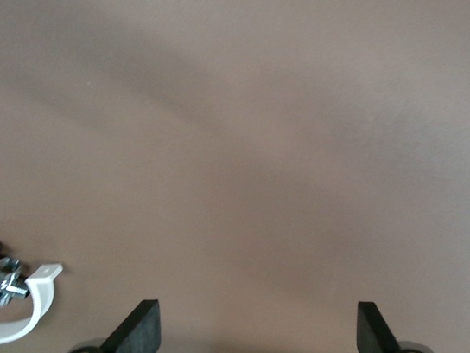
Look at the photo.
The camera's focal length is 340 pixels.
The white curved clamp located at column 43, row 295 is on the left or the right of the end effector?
left

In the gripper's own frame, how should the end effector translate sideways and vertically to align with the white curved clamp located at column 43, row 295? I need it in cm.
left 25.2cm, then down 6.9cm

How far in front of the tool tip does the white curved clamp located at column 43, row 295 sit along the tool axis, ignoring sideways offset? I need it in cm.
19.9cm

